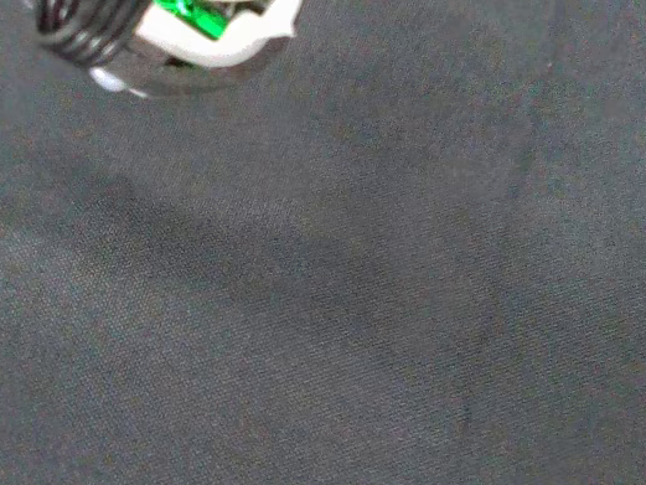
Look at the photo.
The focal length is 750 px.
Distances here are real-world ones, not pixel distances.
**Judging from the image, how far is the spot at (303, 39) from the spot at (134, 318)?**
Approx. 8.4 cm.

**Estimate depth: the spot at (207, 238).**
Approx. 17.5 cm.

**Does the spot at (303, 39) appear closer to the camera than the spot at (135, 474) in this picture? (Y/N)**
N.

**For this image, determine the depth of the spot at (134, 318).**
Approx. 16.6 cm.

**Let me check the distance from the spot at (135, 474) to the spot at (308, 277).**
Approx. 5.7 cm.

